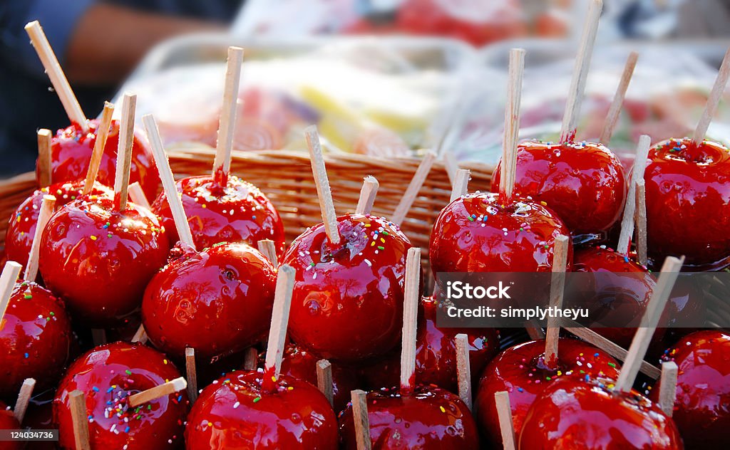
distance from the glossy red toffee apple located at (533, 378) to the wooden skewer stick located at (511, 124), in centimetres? ~12.5 cm
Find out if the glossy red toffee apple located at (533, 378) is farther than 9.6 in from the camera Yep
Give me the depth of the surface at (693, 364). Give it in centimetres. ~53.3 cm
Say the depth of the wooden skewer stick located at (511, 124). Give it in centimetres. ~53.7 cm
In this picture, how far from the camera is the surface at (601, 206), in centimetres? ~58.6 cm
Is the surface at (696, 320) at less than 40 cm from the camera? Nope
